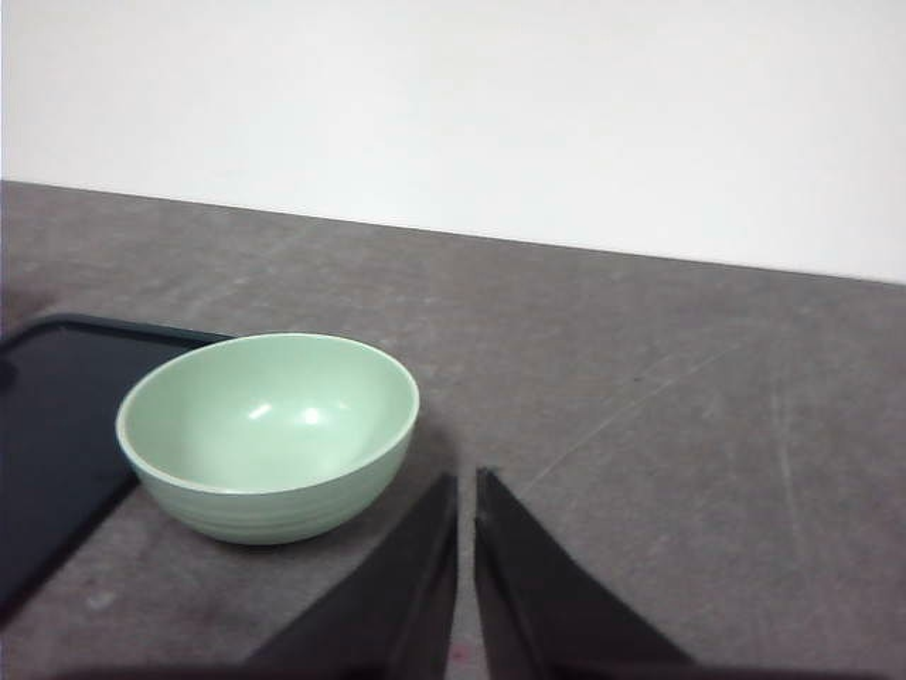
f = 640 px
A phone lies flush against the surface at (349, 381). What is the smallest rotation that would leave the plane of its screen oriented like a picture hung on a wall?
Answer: 21 deg.
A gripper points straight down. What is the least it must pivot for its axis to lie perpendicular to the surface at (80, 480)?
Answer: 3 deg.
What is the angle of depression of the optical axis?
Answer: 28 deg.
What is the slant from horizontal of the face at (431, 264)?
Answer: 0 deg.
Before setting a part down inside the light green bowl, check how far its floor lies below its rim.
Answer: 5cm.
